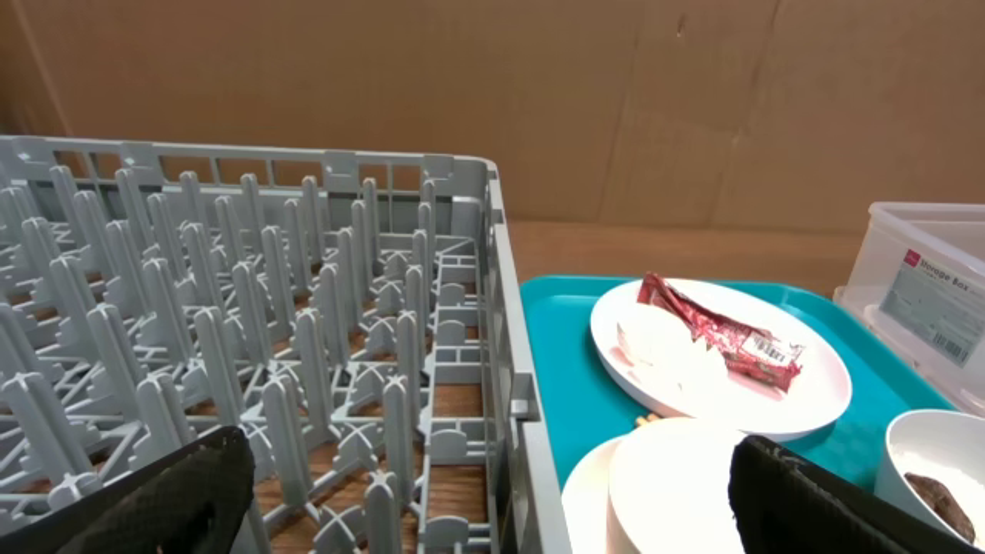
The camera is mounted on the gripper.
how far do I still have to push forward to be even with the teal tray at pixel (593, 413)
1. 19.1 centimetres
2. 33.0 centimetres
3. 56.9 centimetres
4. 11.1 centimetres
1.
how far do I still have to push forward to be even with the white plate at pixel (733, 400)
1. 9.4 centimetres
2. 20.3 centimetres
2.
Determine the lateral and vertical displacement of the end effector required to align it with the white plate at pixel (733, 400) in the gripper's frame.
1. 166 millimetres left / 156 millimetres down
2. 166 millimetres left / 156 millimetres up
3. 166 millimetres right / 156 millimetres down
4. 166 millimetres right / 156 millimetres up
3.
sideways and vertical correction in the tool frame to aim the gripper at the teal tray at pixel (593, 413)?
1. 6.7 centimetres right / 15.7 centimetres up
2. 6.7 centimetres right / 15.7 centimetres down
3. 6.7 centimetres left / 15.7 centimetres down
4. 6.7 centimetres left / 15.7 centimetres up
2.
